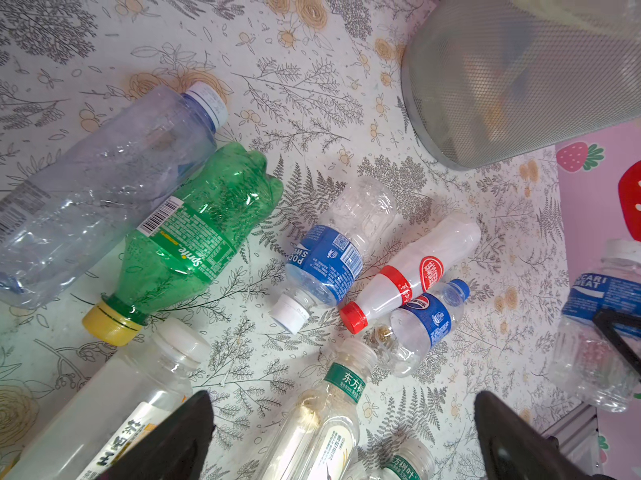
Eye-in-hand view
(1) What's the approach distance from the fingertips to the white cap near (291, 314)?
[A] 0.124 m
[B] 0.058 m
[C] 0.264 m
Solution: [A] 0.124 m
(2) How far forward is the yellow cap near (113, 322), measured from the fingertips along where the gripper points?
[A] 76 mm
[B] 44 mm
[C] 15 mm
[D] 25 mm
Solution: [A] 76 mm
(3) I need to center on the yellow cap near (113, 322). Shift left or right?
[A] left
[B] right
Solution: [A] left
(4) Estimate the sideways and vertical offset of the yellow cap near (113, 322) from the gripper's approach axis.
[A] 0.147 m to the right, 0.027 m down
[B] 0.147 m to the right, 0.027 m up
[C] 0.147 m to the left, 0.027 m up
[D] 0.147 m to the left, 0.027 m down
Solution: [D] 0.147 m to the left, 0.027 m down
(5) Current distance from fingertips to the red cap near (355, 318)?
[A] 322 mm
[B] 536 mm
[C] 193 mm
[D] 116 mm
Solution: [C] 193 mm
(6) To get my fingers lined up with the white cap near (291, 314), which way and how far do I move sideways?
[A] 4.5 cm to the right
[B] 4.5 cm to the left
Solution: [B] 4.5 cm to the left
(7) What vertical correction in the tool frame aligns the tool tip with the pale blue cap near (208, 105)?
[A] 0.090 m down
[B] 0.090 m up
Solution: [B] 0.090 m up
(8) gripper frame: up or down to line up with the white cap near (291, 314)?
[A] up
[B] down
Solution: [B] down
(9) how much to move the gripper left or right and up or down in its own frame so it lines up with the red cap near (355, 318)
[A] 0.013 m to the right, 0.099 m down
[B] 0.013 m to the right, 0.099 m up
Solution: [A] 0.013 m to the right, 0.099 m down
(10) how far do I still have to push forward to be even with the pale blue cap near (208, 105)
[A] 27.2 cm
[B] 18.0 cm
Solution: [B] 18.0 cm
